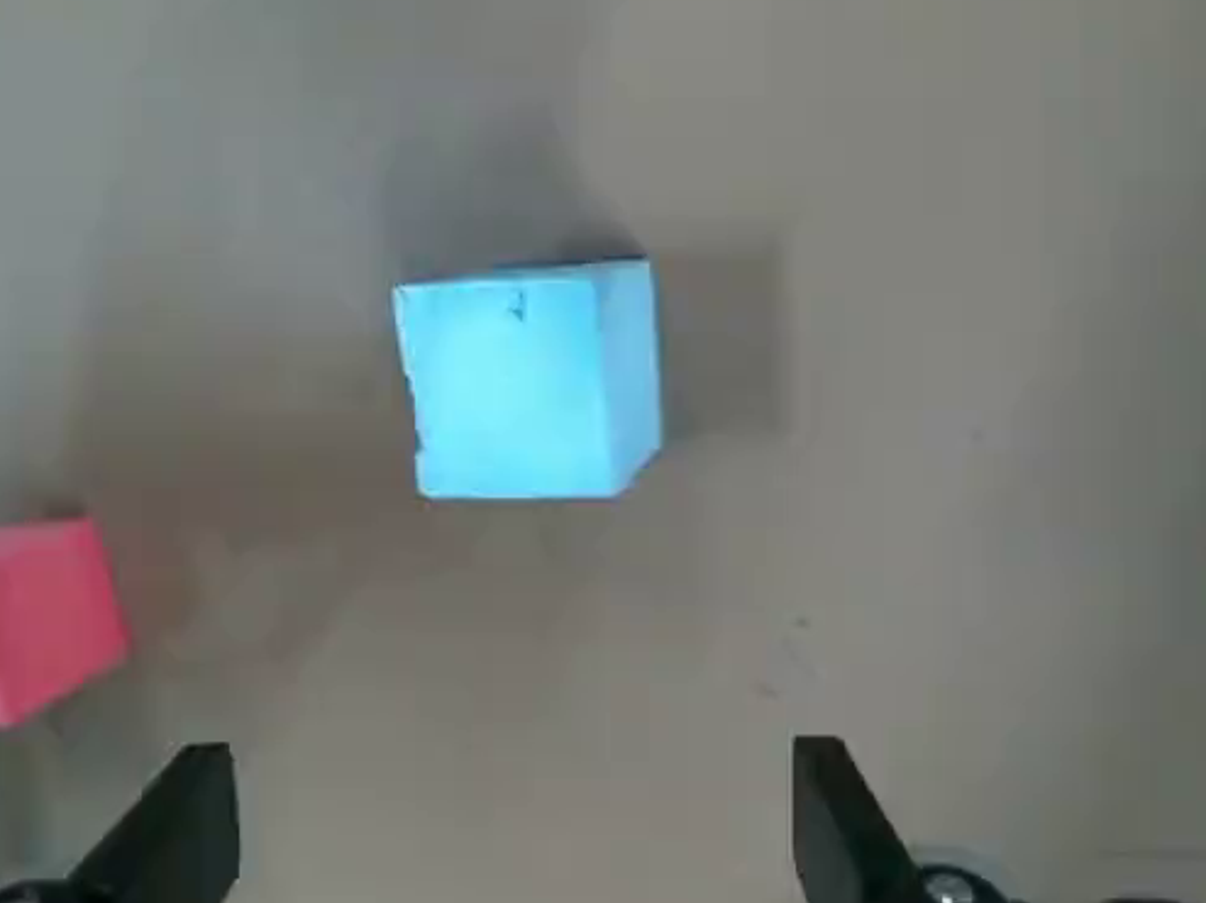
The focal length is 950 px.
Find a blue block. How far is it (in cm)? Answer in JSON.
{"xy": [530, 367], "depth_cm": 25.6}
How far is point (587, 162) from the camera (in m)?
0.30
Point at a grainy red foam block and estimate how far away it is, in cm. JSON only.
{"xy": [10, 611], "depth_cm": 35.0}
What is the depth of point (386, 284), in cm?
32.9
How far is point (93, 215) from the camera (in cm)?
35.9
